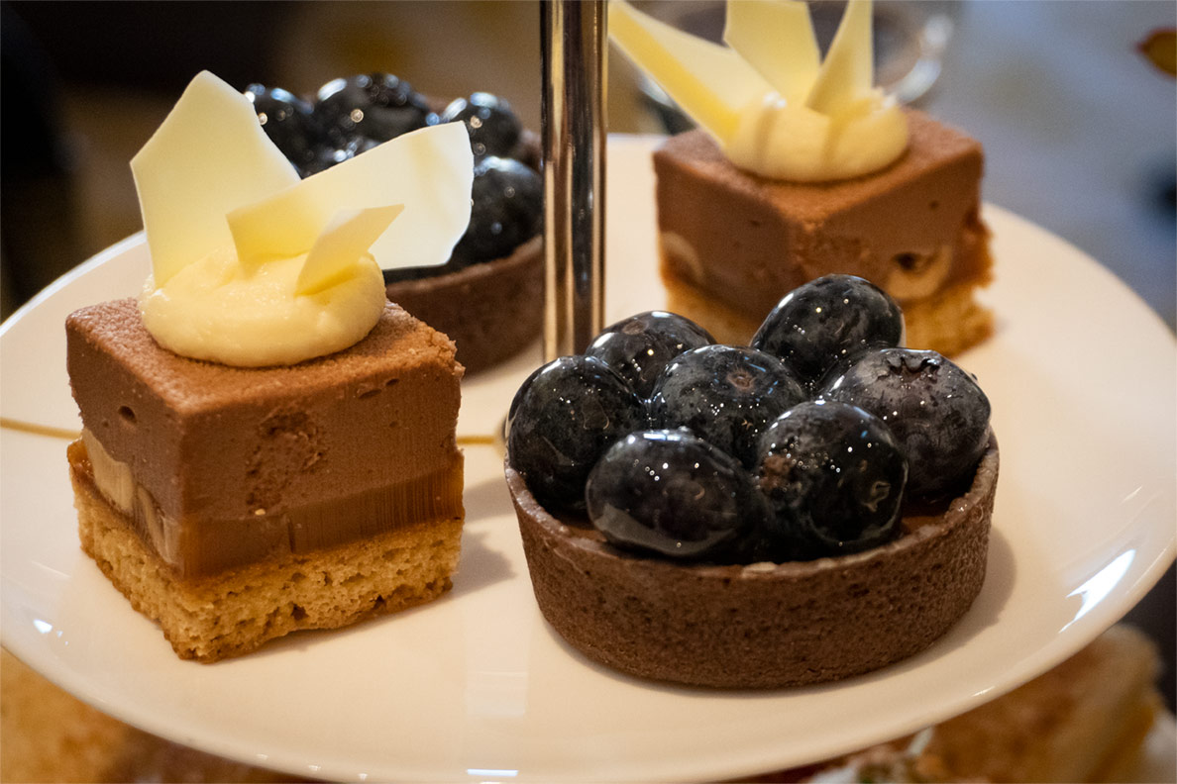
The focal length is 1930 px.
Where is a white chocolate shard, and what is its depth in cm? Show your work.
Position in the image: (204, 174)
Endpoints: (157, 284), (239, 94)
Size in pixels = sqrt((239 - 157)^2 + (284 - 94)^2) = 207 px
True size ≈ 2.3 cm
Depth = focal length * true size / size in pixels = 1930 * 2.3 / 207 = 21.4 cm
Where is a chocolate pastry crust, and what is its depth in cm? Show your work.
Position in the image: (761, 600)
Endpoints: (542, 610), (980, 589)
Size in pixels = sqrt((980 - 542)^2 + (610 - 589)^2) = 439 px
True size ≈ 4.5 cm
Depth = focal length * true size / size in pixels = 1930 * 4.5 / 439 = 19.8 cm
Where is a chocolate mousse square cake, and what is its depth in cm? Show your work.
Position in the image: (264, 480)
Endpoints: (69, 465), (458, 494)
Size in pixels = sqrt((458 - 69)^2 + (494 - 465)^2) = 390 px
True size ≈ 4.2 cm
Depth = focal length * true size / size in pixels = 1930 * 4.2 / 390 = 20.8 cm
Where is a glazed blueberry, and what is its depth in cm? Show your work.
Position in the image: (675, 499)
Endpoints: (589, 477), (769, 520)
Size in pixels = sqrt((769 - 589)^2 + (520 - 477)^2) = 185 px
True size ≈ 1.8 cm
Depth = focal length * true size / size in pixels = 1930 * 1.8 / 185 = 18.8 cm
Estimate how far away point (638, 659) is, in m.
0.20
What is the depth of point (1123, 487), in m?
0.23
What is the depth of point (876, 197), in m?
0.26
